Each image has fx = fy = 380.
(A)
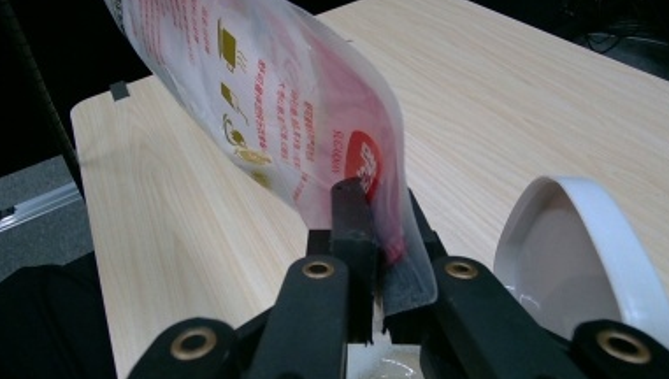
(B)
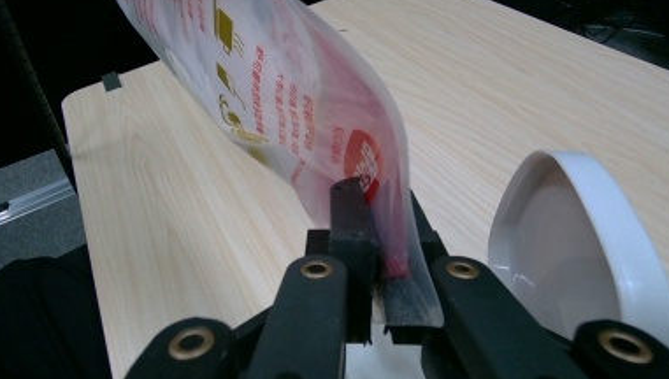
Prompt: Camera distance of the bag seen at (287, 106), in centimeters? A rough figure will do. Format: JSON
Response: {"answer_cm": 14}

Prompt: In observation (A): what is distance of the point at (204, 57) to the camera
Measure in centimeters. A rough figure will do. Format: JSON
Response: {"answer_cm": 15}

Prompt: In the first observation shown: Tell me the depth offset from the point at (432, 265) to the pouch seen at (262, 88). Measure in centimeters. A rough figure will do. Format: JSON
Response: {"answer_cm": 6}

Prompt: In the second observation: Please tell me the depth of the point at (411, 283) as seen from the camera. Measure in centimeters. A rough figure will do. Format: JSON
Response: {"answer_cm": 8}

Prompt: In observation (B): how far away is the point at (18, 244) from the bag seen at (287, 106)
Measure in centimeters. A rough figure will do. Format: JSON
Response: {"answer_cm": 137}

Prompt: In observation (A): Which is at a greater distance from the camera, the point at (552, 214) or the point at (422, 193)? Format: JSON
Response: {"answer": "point at (422, 193)"}

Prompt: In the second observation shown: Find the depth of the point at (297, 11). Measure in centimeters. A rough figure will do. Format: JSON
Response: {"answer_cm": 11}

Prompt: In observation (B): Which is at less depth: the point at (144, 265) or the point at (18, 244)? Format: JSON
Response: {"answer": "point at (144, 265)"}

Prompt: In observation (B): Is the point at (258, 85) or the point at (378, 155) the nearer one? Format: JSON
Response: {"answer": "point at (378, 155)"}

